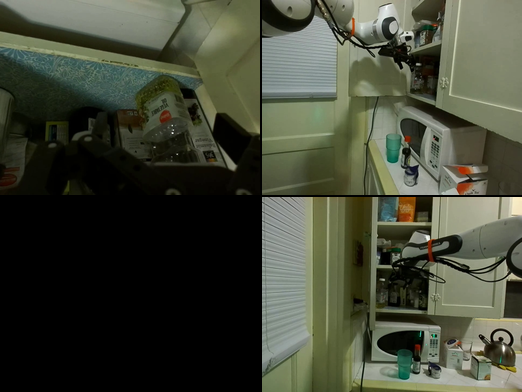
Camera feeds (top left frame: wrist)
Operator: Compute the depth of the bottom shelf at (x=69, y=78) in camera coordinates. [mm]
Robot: 322
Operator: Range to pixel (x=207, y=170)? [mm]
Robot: 94
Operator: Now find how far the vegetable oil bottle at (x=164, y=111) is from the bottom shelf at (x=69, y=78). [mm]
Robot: 162
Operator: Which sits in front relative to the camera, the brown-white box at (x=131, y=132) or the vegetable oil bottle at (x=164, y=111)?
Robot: vegetable oil bottle
